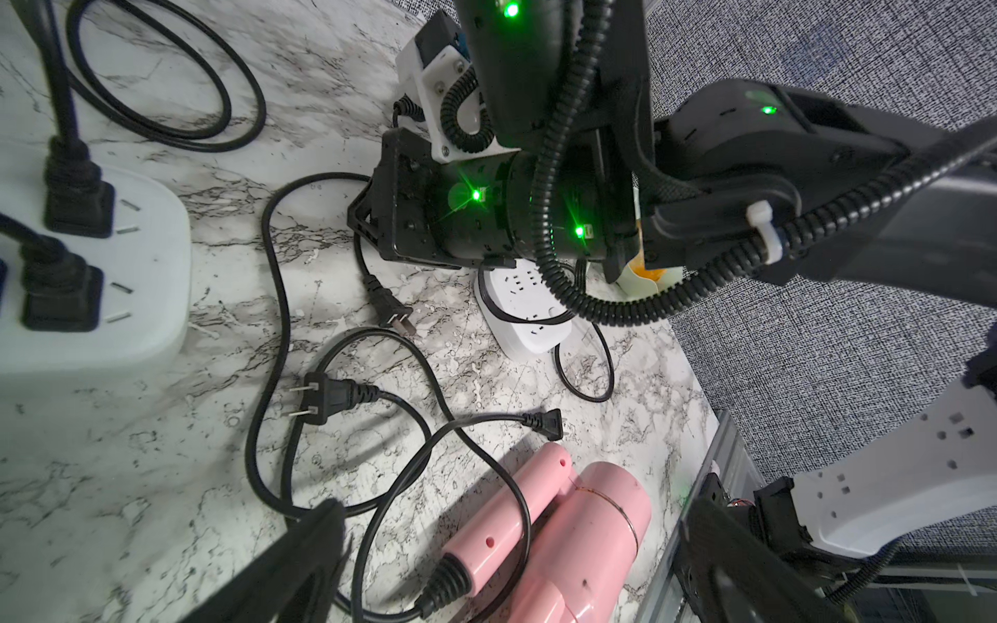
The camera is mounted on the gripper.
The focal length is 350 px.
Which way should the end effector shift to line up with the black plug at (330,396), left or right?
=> Left.
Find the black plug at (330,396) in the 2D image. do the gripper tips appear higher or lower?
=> Lower.
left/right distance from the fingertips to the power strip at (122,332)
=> Left: 16.4 cm.
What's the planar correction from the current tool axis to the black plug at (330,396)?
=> Left: 10.3 cm, down: 4.0 cm.
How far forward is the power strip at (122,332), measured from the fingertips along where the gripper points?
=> 6.6 cm.
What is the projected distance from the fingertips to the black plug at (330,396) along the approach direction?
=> 9.7 cm.
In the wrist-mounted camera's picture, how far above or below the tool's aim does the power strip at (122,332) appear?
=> Up: 1.7 cm.
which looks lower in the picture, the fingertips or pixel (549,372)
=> The fingertips.
